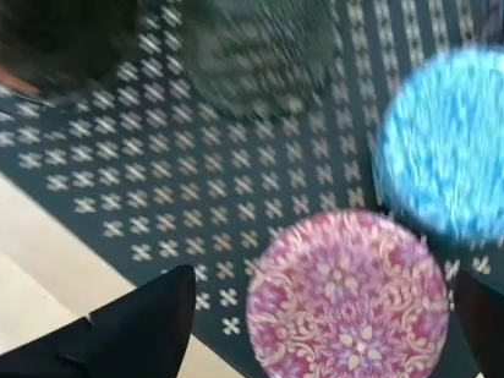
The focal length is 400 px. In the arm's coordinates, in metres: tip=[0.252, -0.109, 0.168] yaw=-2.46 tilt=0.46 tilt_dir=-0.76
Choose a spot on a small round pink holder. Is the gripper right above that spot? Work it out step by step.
Small round pink holder: pixel (349, 301)
Spot straight below the gripper: (328, 282)
Error right in the image ≈ 0.006 m
Error up in the image ≈ -0.006 m
Image right, in the arm's axes = (cos(yaw), sin(yaw)) = (cos(-2.46), sin(-2.46)) = (-0.777, -0.630)
Image up, in the arm's axes = (-sin(yaw), cos(yaw)) = (0.630, -0.777)
Move = error right × image right + error up × image up = 0.006 × (-0.777, -0.630) + (-0.006) × (0.630, -0.777) = (-0.008, 0.001) m
Target = tip + move = (0.252, -0.109) + (-0.008, 0.001) = (0.244, -0.108) m
Length of the move = √((-0.008)² + 0.001²) = 0.008 m
Lined up (within 0.02 m)? 0.008 < 0.02, so yes
